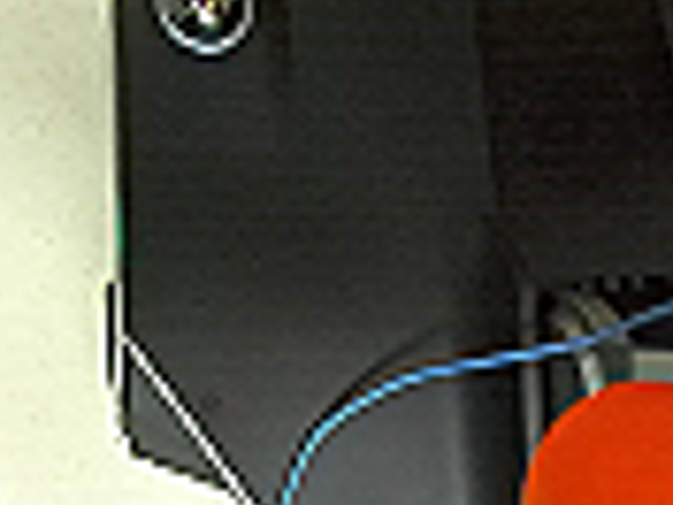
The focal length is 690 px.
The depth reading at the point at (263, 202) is 425 mm.
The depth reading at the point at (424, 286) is 418 mm.
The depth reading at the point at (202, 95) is 433 mm.
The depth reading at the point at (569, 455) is 141 mm.
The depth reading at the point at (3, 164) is 701 mm.
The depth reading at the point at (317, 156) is 433 mm.
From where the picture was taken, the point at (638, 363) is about 314 mm away.
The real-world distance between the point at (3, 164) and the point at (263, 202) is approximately 385 mm.
